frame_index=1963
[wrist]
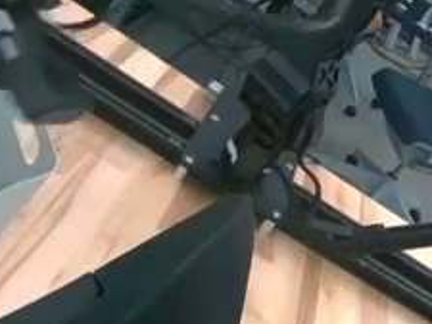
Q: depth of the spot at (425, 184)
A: Around 245.1cm
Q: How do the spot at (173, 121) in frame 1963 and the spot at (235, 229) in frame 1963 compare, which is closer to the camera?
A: The spot at (235, 229) in frame 1963
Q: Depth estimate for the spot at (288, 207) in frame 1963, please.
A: Around 68.3cm
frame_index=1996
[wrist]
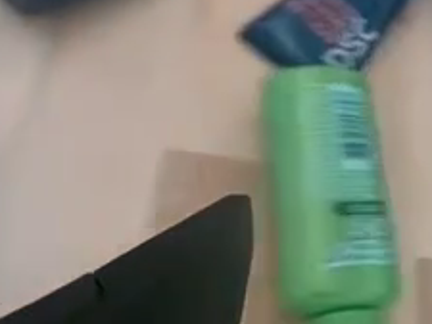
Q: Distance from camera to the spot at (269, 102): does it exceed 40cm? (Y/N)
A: N
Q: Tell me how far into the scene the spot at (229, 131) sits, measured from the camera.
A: Around 22.4cm
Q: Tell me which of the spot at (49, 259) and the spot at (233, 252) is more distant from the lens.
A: The spot at (49, 259)
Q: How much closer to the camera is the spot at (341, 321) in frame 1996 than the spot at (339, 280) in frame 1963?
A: 49.0cm
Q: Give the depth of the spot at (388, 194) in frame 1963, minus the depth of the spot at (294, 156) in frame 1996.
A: 216.8cm
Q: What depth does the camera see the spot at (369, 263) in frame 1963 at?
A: Around 69.6cm
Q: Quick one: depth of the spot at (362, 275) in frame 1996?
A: Around 18.4cm
